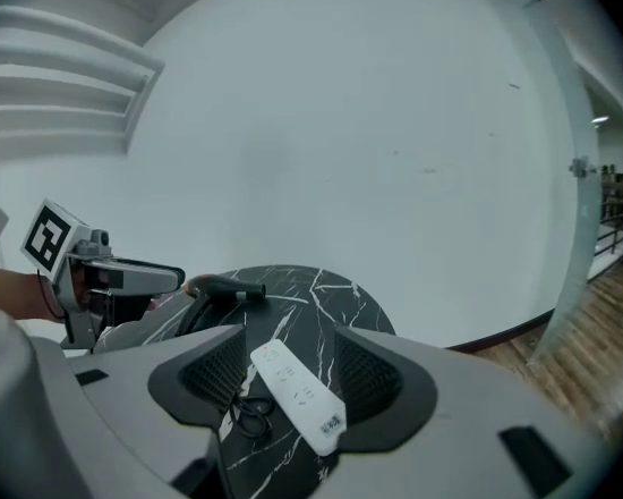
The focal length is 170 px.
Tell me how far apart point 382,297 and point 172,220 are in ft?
3.62

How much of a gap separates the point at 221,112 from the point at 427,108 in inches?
33.62

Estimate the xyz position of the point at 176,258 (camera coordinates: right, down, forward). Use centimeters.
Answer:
(-75.6, 5.5, 79.1)

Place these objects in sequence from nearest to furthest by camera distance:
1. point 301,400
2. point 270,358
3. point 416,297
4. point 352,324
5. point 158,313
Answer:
point 301,400 < point 270,358 < point 352,324 < point 158,313 < point 416,297

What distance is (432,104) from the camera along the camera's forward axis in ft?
1.51

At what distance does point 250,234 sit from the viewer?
2.298ft

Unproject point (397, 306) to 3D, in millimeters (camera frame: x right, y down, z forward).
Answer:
(379, 253, 706)

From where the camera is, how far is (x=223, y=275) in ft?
2.25

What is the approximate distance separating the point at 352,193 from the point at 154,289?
0.62 meters

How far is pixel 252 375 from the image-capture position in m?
0.22

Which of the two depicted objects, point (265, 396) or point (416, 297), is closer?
point (265, 396)

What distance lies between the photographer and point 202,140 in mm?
610

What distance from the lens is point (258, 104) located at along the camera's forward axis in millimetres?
545

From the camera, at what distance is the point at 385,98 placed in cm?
48.3

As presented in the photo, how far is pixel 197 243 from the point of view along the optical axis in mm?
750

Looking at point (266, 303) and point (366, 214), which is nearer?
point (266, 303)

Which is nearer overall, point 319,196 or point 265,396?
point 265,396

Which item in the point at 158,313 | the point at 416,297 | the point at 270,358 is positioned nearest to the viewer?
the point at 270,358

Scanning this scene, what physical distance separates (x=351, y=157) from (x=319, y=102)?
0.25m

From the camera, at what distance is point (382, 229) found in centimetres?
62.8

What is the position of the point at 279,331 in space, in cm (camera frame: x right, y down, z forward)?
(-6.1, 16.1, 31.3)

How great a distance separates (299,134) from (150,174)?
0.90m

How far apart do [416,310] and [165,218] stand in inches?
53.10
